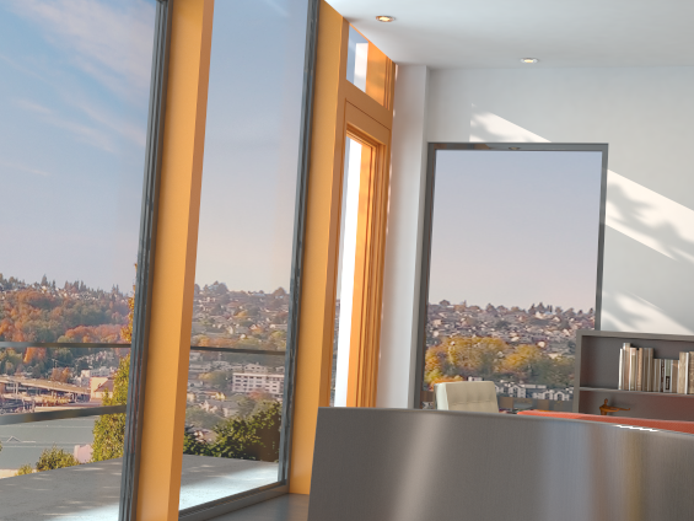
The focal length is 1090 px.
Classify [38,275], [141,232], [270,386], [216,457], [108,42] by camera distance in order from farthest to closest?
[270,386]
[216,457]
[141,232]
[108,42]
[38,275]

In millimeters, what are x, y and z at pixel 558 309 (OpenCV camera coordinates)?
(1594, 366, 8134)

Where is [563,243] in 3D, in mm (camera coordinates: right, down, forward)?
(1636, -125, 8157)

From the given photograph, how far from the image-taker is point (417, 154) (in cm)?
838

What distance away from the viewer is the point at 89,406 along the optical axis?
4910mm

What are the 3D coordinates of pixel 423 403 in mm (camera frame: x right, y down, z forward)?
(591, 1108, 8415)

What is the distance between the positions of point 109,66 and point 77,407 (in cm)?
152

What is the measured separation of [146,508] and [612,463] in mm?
4234

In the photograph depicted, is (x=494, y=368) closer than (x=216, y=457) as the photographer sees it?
No

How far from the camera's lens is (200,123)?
540cm

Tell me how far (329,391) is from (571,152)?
2.64 m

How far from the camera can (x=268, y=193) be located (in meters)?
6.69

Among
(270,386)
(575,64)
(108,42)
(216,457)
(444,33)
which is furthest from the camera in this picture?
(575,64)

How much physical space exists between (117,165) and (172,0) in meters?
0.94

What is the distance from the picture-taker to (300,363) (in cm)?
715

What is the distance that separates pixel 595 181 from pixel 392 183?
5.08ft

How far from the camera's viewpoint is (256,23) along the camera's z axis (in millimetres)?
6433

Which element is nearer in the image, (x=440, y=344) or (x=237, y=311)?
(x=237, y=311)

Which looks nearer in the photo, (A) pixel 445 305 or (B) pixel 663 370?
(B) pixel 663 370

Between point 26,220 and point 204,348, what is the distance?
1.72m

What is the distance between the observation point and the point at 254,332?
6576 millimetres

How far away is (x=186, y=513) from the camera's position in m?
5.81

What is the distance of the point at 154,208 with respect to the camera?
5.32 meters
